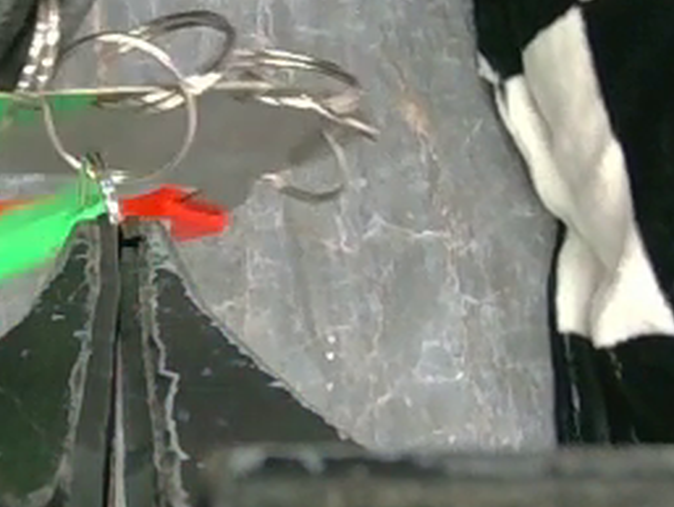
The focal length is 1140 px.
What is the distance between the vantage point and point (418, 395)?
1.816ft

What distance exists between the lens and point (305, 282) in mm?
529

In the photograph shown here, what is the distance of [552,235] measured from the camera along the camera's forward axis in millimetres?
618

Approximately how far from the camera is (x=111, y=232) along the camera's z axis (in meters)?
0.14

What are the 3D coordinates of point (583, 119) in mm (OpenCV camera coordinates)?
(111, -64, 550)

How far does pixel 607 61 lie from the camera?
0.53 metres

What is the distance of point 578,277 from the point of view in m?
0.60

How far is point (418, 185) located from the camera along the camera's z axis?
0.58 metres

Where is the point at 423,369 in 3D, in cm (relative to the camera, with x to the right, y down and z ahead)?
(3.7, 5.2, 55.7)

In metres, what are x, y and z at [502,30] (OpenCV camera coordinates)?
(0.083, -0.115, 0.596)

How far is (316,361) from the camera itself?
0.53 meters

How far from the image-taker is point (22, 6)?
5.63 inches
